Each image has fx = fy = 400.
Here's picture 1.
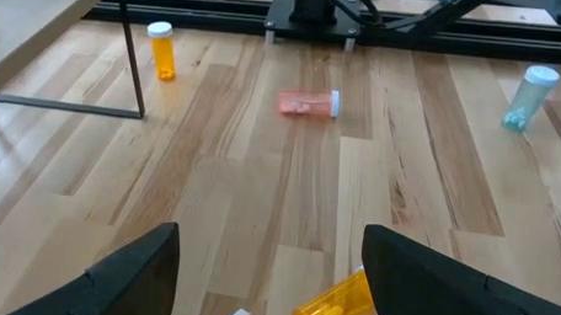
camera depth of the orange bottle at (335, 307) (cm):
26.3
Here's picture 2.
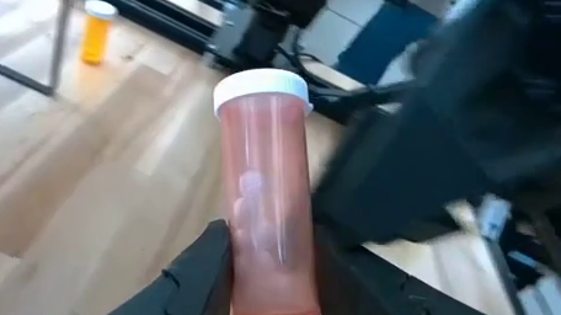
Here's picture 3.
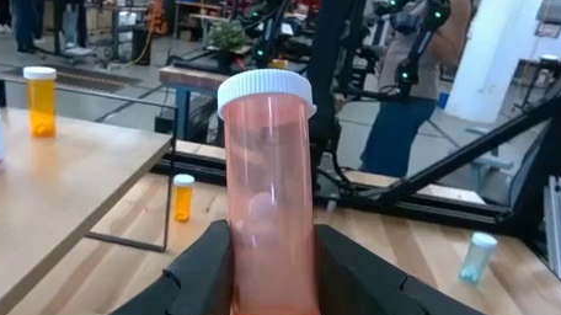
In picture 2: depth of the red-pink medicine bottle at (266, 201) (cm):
10.0
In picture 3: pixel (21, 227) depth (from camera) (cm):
22.7
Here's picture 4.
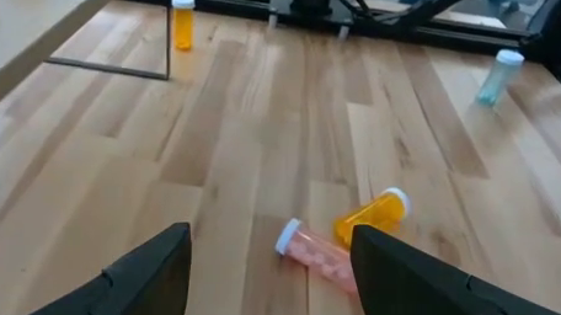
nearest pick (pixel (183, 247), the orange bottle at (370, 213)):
pixel (183, 247)
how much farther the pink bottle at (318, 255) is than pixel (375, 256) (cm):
18.7
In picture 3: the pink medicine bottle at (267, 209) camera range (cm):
9.9
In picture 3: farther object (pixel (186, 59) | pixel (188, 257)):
pixel (186, 59)
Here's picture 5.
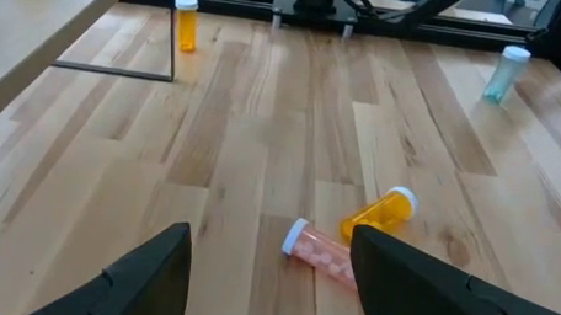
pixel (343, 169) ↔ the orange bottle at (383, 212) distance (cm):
6.7
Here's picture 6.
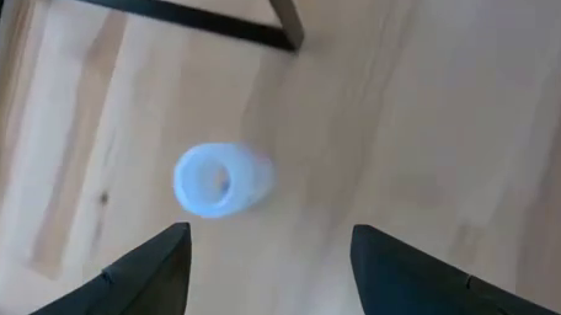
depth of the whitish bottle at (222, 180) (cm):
23.4
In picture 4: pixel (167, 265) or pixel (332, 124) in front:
pixel (167, 265)
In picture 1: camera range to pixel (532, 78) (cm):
40.7
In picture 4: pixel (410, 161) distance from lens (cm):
40.4
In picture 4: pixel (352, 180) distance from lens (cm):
36.7
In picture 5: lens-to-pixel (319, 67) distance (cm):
53.0
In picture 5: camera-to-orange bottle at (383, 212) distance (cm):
32.1
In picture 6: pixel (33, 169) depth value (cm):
25.9
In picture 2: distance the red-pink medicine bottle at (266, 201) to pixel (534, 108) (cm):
7.2
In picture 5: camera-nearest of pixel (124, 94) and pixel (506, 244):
pixel (506, 244)
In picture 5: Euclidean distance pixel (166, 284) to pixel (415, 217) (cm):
29.6
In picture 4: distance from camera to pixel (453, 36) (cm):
63.9
